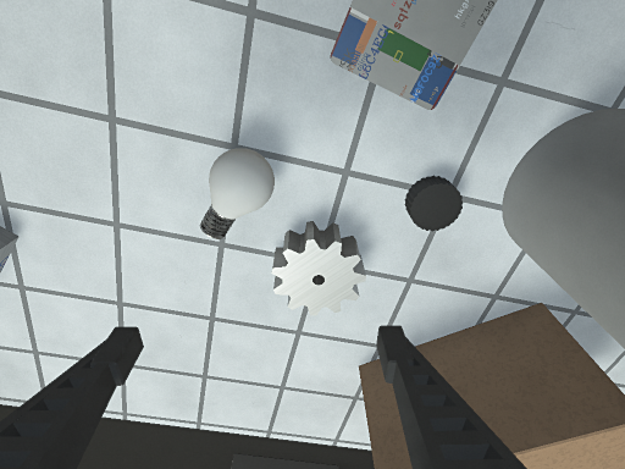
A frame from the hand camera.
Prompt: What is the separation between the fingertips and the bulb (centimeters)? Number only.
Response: 6.3

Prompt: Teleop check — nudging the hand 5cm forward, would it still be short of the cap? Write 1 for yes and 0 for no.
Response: 1

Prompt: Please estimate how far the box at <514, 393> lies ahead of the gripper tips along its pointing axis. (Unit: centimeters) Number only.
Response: 3.0

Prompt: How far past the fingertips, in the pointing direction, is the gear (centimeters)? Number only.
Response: 6.1

